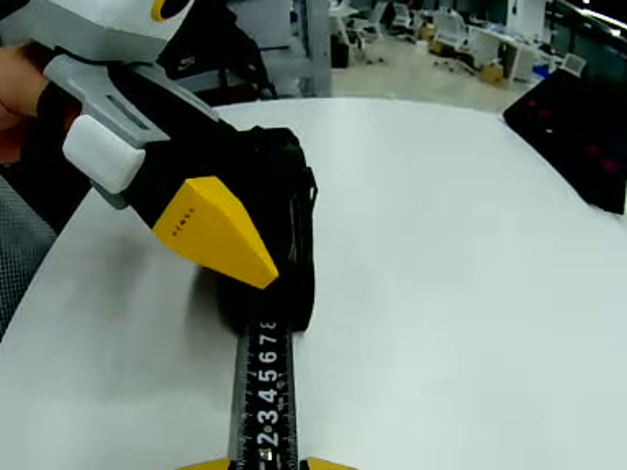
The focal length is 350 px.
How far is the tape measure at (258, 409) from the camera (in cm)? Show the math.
Physical span ≈ 2.1 cm
Edges: (238, 410), (294, 409)
Span in the image = √((294 - 238)² + (410 - 409)²) = 56 px
Depth = focal length × physical span / span in the image = 350 × 2.1 / 56 = 13.1 cm
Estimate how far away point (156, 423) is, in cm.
15.1
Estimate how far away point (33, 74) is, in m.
0.109
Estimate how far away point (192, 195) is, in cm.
12.3
